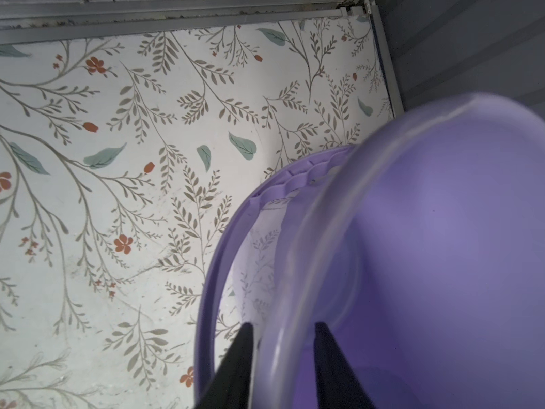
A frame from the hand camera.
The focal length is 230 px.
What's the camera depth reading for the spot at (185, 186)? In cm, please. No need to be exact. Digits only. Answer: 22
Which lies at a shorter distance from the camera: the spot at (127, 127) or the spot at (487, 73)? Answer: spot at (127, 127)
Which one's further back, the spot at (287, 267) or the spot at (308, 147)? Answer: spot at (308, 147)
Give me the range from the camera to the spot at (216, 147). In cm, please. No need to be exact. Digits only. Answer: 23
In the actual world, the spot at (246, 259) is how far from the spot at (287, 267)? In cm, please. No need to be exact. Digits only. Answer: 18
How far from the camera would you say the spot at (246, 259) is? In cm, please. No need to be exact. Digits only. Answer: 23
What's the length of the vector from the spot at (185, 186) to the spot at (487, 73)? In cm, please. No need to be exact. Digits only. Answer: 33
